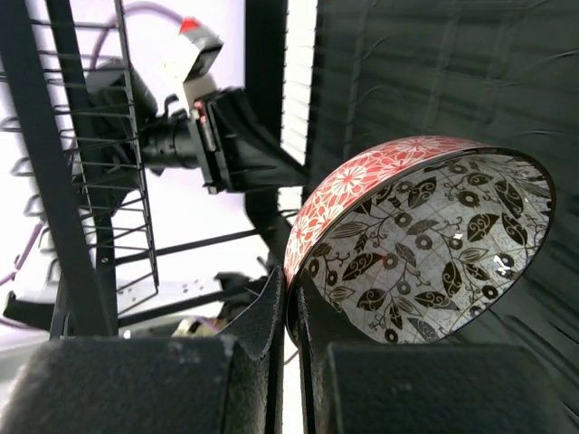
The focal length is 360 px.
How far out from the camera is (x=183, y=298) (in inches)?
25.86

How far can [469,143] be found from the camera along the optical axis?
0.113 metres

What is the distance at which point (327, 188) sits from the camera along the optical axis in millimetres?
126

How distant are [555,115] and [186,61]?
1.001ft

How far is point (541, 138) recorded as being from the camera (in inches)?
8.23

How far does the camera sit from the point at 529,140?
0.216 m

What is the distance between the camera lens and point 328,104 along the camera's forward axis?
427mm

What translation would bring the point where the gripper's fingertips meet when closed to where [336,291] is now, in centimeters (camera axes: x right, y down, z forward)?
(2.0, 1.5, 2.1)

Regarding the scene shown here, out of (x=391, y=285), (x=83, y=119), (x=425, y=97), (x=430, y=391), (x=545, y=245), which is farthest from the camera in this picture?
(x=83, y=119)

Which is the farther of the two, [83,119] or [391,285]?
[83,119]

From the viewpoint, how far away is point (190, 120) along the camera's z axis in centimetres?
36.2

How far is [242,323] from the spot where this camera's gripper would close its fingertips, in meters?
0.061

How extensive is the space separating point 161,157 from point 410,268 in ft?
1.070

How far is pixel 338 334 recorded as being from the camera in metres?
0.082

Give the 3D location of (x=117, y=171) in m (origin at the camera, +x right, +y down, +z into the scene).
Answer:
(-0.205, -0.059, 0.404)

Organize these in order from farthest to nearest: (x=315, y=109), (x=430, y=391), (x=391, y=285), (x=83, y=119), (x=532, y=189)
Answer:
(x=315, y=109), (x=83, y=119), (x=391, y=285), (x=532, y=189), (x=430, y=391)

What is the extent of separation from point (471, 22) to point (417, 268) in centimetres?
18.1

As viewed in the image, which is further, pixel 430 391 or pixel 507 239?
pixel 507 239

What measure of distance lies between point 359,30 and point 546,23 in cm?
19.1

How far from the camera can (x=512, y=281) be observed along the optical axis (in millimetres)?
160

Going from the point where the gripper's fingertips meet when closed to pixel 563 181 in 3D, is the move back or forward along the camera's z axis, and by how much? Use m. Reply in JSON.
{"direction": "forward", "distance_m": 0.052}

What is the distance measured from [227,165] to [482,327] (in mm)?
283

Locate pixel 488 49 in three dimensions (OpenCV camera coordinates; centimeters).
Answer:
(12.6, -11.4, 23.1)

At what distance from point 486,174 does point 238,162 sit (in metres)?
0.283

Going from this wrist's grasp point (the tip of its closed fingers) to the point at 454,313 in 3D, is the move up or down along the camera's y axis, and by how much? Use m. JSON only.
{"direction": "down", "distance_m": 0.026}

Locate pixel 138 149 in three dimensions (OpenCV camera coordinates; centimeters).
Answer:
(-17.5, -8.1, 39.2)

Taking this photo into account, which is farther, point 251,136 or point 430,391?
point 251,136
